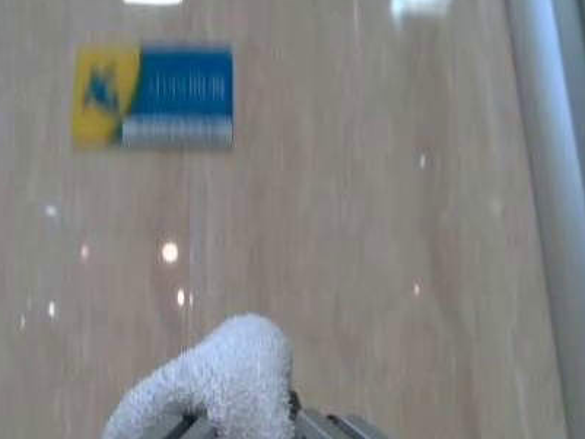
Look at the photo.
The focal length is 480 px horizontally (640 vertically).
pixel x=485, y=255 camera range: 38.4 centimeters
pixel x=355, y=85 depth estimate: 40.6 centimeters
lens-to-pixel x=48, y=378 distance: 31.3 centimeters
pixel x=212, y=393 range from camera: 16.7 centimeters
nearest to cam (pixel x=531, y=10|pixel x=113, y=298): Pixel x=113, y=298
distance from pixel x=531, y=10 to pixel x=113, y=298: 38.8 centimeters
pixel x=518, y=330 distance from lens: 37.3 centimeters
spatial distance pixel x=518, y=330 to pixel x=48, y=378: 34.9 centimeters
